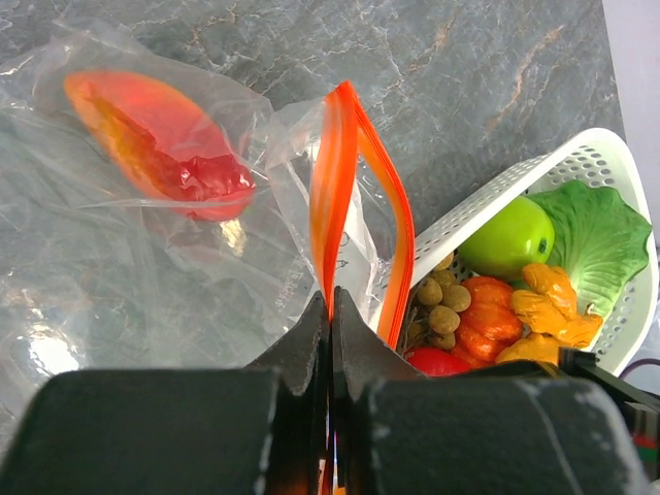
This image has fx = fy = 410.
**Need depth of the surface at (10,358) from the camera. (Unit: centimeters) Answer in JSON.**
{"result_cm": 23.8}

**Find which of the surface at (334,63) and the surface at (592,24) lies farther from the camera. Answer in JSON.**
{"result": "surface at (592,24)"}

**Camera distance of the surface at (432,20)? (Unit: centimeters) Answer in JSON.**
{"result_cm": 36.4}

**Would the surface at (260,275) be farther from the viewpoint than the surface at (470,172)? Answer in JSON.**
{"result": false}

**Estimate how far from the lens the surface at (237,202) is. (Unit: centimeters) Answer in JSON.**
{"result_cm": 27.7}

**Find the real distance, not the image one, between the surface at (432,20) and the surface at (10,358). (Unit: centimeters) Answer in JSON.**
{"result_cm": 41.1}

